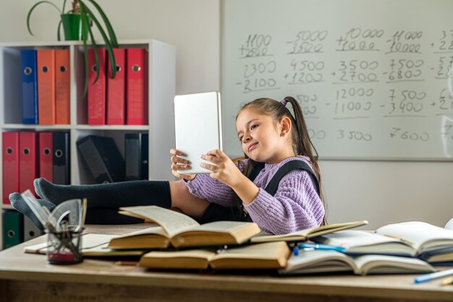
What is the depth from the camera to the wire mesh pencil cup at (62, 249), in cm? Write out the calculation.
Edge pixels: (46, 254), (82, 254)
Actual span across the view ≈ 6.8 cm
Apparent span = 82 - 46 = 36 px
Focal length ≈ 610 px
Distance = focal length * actual span / apparent span = 610 * 6.8 / 36 = 115.2 cm
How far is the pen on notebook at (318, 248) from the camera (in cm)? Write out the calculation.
Edge pixels: (292, 251), (344, 247)
Actual span across the view ≈ 10.3 cm
Apparent span = sqrt((344 - 292)^2 + (251 - 247)^2) = 52 px
Distance = focal length * actual span / apparent span = 610 * 10.3 / 52 = 120.8 cm
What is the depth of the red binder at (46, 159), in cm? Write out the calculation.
Edge pixels: (46, 131), (46, 179)
Actual span across the view ≈ 24.5 cm
Apparent span = 179 - 131 = 48 px
Distance = focal length * actual span / apparent span = 610 * 24.5 / 48 = 311.4 cm
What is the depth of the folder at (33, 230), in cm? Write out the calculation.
Edge pixels: (25, 216), (25, 241)
Actual span across the view ≈ 12.7 cm
Apparent span = 241 - 216 = 25 px
Distance = focal length * actual span / apparent span = 610 * 12.7 / 25 = 309.9 cm
